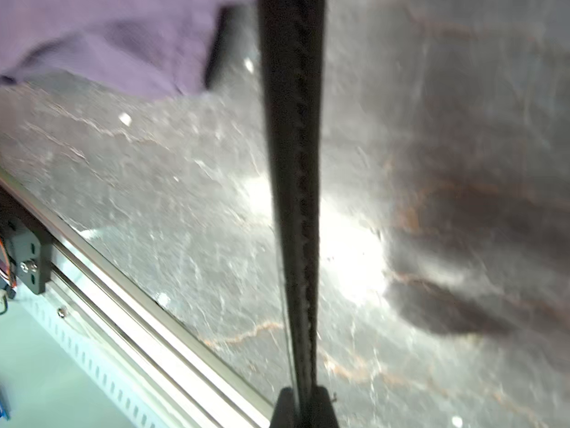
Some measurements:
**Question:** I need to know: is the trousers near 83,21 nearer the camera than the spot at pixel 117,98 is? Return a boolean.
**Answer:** true

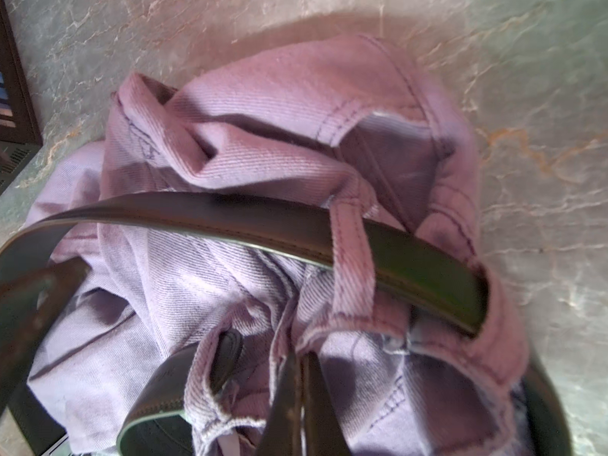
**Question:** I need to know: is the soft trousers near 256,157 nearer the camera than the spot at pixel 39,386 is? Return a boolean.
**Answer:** true

